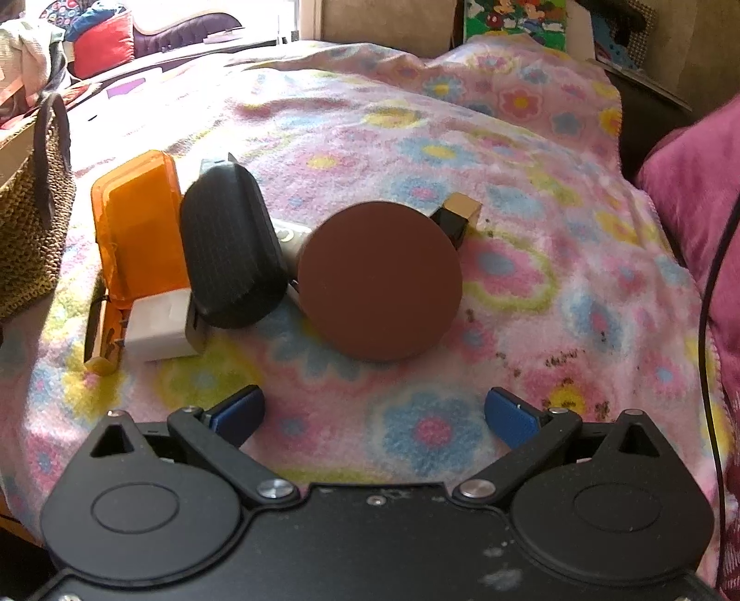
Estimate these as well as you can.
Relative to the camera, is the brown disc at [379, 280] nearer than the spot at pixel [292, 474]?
No.
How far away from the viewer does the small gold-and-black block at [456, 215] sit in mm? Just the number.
184
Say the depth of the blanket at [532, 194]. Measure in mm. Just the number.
239
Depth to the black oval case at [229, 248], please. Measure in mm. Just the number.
140
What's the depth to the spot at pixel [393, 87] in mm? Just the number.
433
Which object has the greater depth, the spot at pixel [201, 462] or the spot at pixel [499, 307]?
spot at pixel [499, 307]
